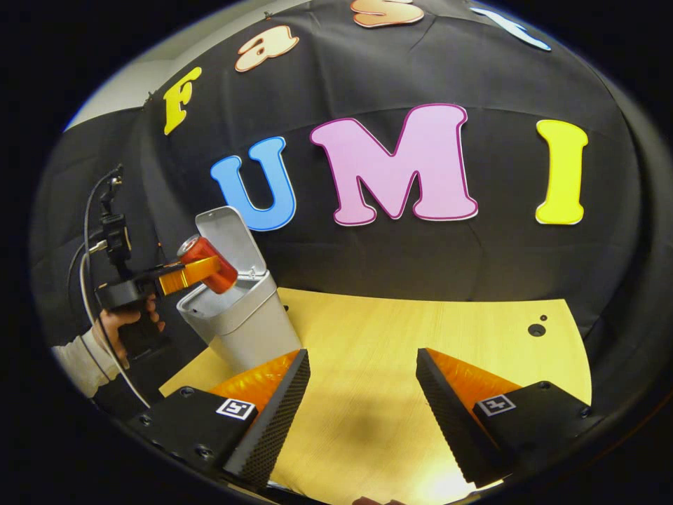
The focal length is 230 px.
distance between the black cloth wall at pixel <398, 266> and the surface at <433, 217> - 0.199 metres.
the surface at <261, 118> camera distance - 0.518 metres.
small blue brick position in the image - Small blue brick not visible.
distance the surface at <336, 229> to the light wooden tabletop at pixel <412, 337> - 0.396 metres.
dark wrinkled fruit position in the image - Dark wrinkled fruit not visible.
